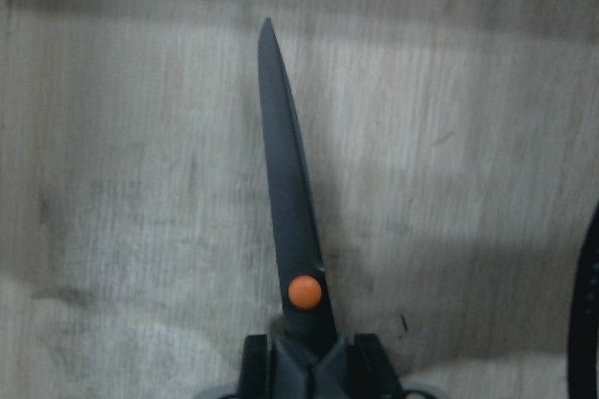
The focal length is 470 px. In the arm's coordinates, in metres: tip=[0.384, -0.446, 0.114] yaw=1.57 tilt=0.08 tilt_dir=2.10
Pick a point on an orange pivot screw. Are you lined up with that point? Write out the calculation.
Orange pivot screw: pixel (305, 289)
Where the gripper would land: (311, 357)
Gap right in the picture ≈ -0.004 m
Gap up in the picture ≈ 0.029 m
Picture right, in the arm's axes = (cos(yaw), sin(yaw)) = (cos(1.57), sin(1.57)) = (0.001, 1.000)
Picture up, in the arm's axes = (-sin(yaw), cos(yaw)) = (-1.000, 0.001)
Move = gap right × picture right + gap up × picture up = -0.004 × (0.001, 1.000) + 0.029 × (-1.000, 0.001) = (-0.029, -0.004) m
New position = tip + move = (0.384, -0.446) + (-0.029, -0.004) = (0.355, -0.450) m
Distance to move = √((-0.029)² + (-0.004)²) = 0.029 m
Lined up (within 0.02 m)? 0.029 ≥ 0.02, so no
